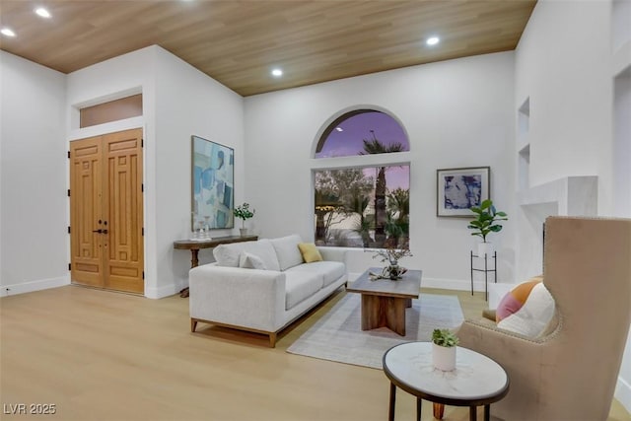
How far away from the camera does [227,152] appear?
562 cm

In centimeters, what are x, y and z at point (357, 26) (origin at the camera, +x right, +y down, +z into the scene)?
(54, -236, 381)

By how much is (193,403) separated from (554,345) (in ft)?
6.61

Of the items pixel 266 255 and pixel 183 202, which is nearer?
pixel 266 255

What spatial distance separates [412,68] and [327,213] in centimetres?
287

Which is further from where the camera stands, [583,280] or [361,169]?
[361,169]

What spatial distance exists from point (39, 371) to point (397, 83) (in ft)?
18.2

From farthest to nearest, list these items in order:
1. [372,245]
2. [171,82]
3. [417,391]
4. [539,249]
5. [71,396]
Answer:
[372,245] > [171,82] > [539,249] > [71,396] > [417,391]

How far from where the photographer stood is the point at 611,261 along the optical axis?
127 cm

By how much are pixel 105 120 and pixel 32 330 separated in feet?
11.4

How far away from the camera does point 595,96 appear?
2.23 meters

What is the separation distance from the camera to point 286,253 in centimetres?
416

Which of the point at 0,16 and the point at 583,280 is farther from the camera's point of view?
the point at 0,16

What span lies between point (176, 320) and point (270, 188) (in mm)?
3146

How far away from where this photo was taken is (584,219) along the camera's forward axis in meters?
1.30

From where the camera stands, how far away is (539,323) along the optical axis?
147 cm

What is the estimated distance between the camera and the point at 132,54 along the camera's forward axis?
4.38 m

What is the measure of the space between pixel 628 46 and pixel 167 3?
163 inches

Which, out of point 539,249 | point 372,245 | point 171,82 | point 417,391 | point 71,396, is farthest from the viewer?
point 372,245

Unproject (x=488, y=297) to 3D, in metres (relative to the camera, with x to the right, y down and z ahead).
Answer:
(2.33, 1.17, 4.01)

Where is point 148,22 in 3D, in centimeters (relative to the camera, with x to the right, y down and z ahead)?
(-208, -234, 370)

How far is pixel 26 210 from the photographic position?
4.49 meters

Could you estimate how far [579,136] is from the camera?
2.48m
